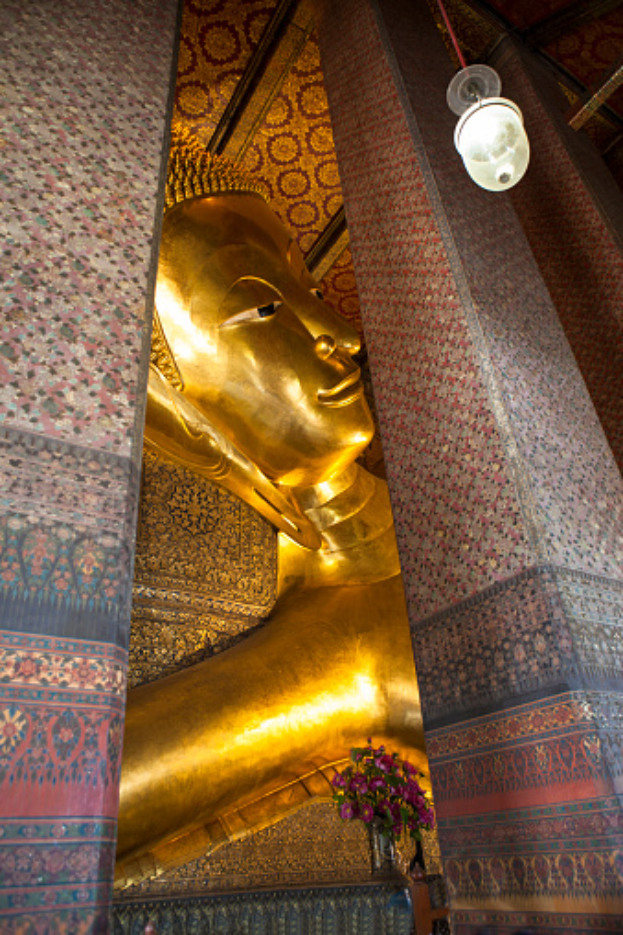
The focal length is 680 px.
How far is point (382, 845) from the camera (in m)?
2.869
